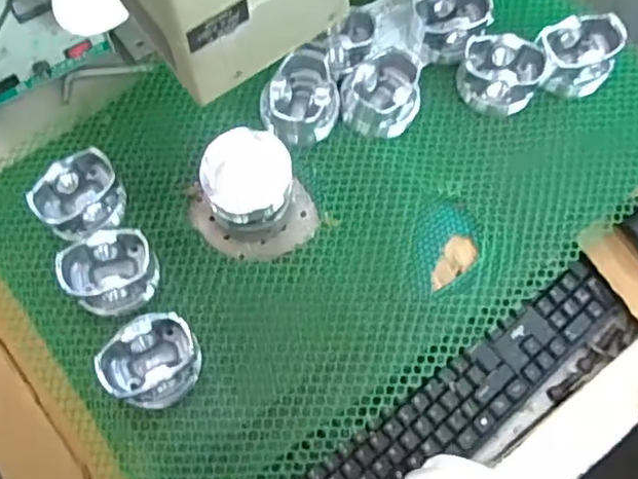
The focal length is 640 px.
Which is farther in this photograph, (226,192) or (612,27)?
(612,27)

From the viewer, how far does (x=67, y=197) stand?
61.5cm

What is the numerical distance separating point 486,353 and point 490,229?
0.430 feet

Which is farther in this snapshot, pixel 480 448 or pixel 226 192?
pixel 480 448

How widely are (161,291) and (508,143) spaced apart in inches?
14.99

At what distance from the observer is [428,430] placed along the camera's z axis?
0.645m

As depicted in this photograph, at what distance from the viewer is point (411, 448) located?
0.639 metres

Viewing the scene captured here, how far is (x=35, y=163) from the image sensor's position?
0.671 metres

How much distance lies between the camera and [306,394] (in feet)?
1.874

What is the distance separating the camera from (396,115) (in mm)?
647

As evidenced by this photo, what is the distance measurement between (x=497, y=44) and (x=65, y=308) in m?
0.505

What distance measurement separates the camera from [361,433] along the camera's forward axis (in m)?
0.637

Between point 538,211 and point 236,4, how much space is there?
44.8cm

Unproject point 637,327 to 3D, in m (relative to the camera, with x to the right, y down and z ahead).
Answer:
(0.330, 0.091, 0.684)

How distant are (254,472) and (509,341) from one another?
0.294 meters

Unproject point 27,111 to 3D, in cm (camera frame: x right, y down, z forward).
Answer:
(-32.2, -14.1, 69.7)

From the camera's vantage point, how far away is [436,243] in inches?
24.49

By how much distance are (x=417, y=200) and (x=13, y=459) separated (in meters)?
1.091

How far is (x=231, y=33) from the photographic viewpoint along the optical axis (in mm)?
297

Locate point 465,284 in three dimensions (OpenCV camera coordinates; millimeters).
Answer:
(139, 42, 619)

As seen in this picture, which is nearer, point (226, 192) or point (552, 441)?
point (226, 192)
